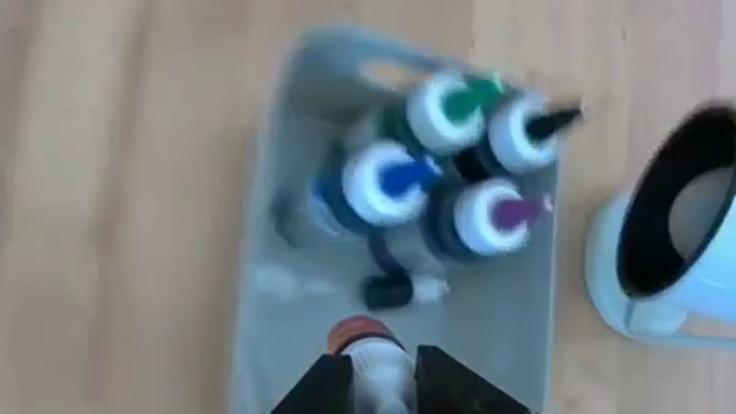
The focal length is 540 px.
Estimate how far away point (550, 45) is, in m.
0.372
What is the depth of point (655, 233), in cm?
31.6
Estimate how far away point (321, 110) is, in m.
0.292
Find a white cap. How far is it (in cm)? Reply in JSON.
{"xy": [384, 211], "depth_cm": 21.1}
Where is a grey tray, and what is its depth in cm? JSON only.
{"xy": [487, 325], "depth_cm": 28.6}
